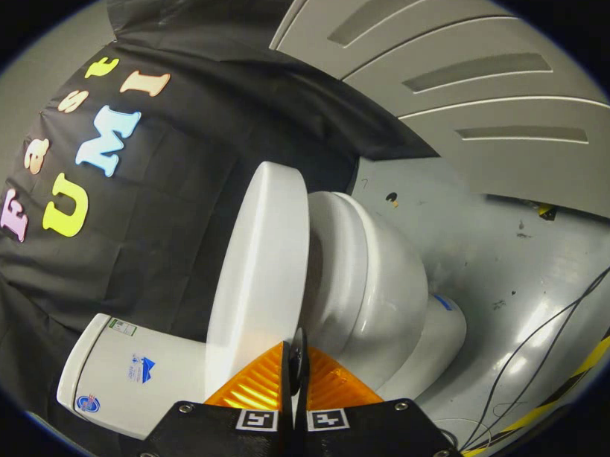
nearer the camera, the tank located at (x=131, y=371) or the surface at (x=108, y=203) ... tank located at (x=131, y=371)
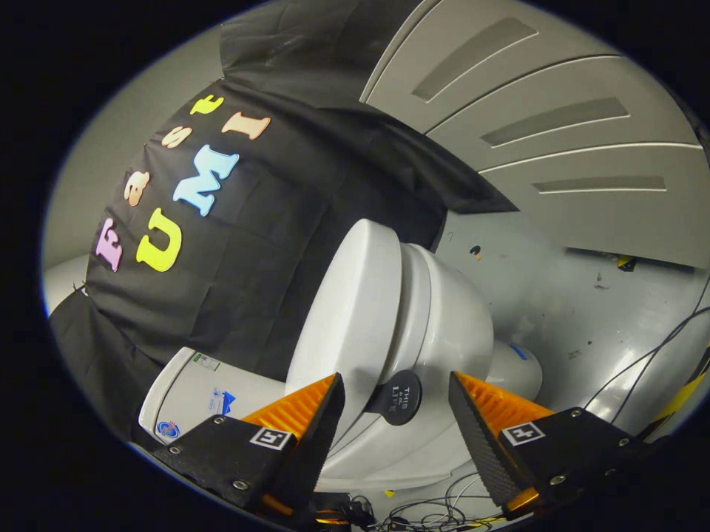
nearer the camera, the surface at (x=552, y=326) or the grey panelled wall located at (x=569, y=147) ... grey panelled wall located at (x=569, y=147)
